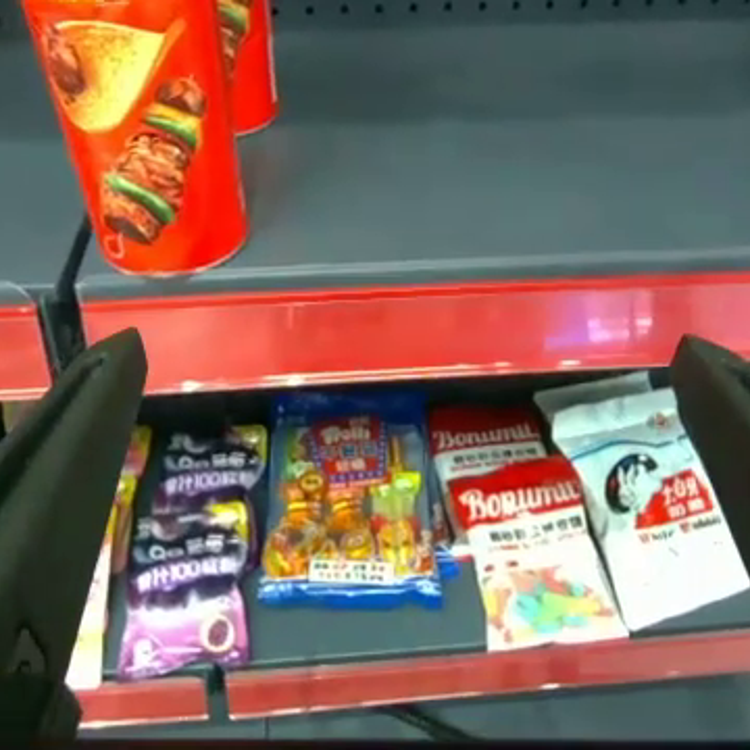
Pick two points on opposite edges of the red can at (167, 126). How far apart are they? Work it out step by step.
Real size ~ 6.0 cm
Edge pixels: (67, 143), (229, 116)
Size in pixels = sqrt((229 - 67)**2 + (143 - 116)**2) = 164 px
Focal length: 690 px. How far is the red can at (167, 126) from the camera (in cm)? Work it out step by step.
Distance from the camera = focal length * real size / size in pixels = 690 * 6.0 / 164 = 25.2 cm
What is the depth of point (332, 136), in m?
0.369
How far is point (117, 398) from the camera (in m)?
0.113
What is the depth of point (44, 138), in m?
0.369
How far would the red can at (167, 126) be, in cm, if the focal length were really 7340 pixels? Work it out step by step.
Distance from the camera = focal length * real size / size in pixels = 7340 * 6.0 / 164 = 268.5 cm
